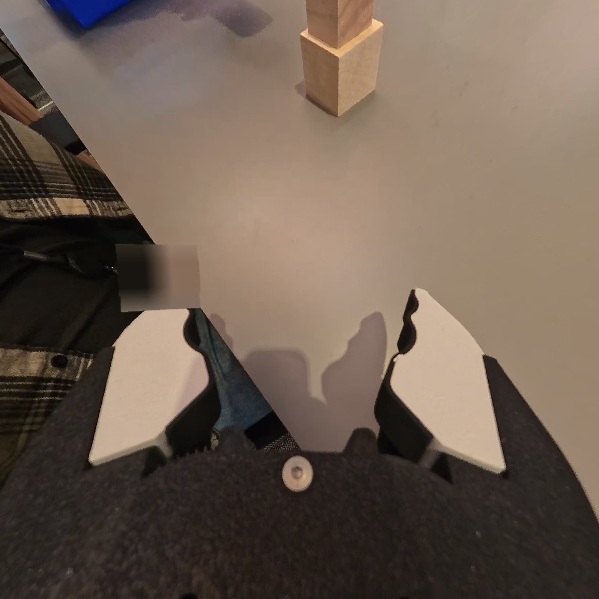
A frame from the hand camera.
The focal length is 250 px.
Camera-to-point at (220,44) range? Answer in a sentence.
The estimated depth of the point at (220,44) from the camera is 12.4 inches.
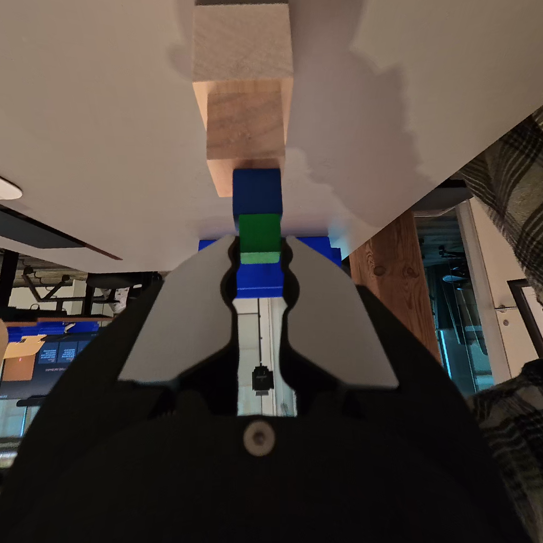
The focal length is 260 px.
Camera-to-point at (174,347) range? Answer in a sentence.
The estimated depth of the point at (174,347) from the camera is 2.8 inches.
